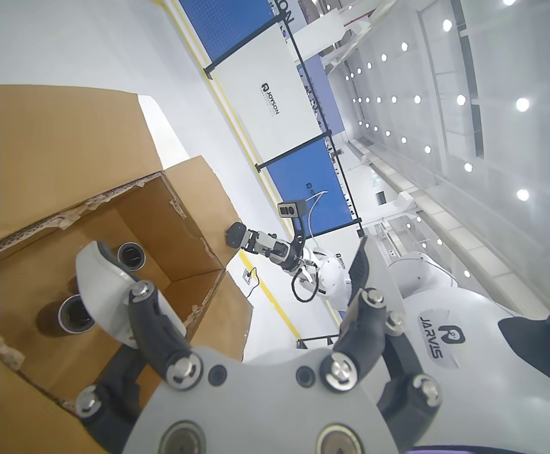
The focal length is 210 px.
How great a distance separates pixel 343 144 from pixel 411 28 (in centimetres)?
319.3

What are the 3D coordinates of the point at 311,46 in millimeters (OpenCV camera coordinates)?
(953, -3609, 3846)

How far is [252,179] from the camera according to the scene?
289.4cm

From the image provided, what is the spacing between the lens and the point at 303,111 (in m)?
2.611

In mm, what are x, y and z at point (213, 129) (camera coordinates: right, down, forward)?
(-554, -1146, 2303)

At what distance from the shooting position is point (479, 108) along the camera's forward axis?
11.713 ft

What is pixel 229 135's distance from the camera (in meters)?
2.641

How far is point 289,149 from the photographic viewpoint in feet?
9.564

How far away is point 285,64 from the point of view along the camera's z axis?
2356mm

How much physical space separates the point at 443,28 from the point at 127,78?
222.45 inches

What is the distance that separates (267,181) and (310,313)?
2.152m

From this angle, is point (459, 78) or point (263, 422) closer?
point (263, 422)

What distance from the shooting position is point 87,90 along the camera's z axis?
0.726 ft

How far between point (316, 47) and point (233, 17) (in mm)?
2460

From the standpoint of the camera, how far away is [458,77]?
3668 mm

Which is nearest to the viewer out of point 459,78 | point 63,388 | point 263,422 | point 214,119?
point 263,422

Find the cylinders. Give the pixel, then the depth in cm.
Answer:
[75,314], 25.5 cm

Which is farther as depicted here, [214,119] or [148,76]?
[214,119]
